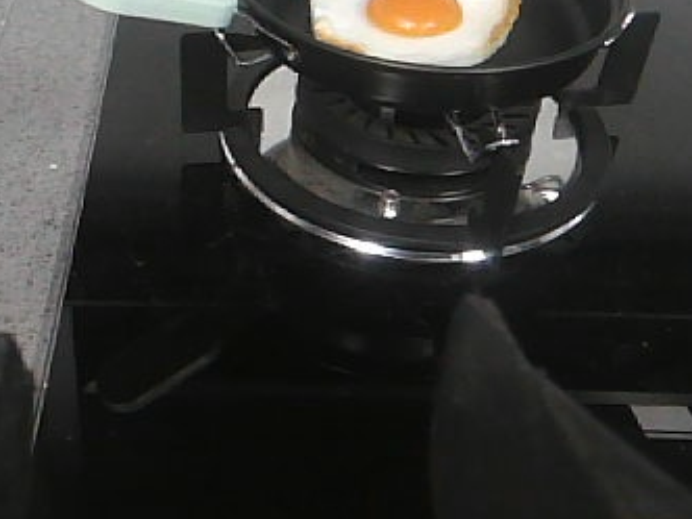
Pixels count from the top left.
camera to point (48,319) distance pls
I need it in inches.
15.1
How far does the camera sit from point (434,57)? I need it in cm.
40.7
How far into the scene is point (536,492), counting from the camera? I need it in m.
0.100
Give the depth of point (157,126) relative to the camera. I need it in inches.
18.9
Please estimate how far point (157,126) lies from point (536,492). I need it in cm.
40.3
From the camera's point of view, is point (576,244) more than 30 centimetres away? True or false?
True
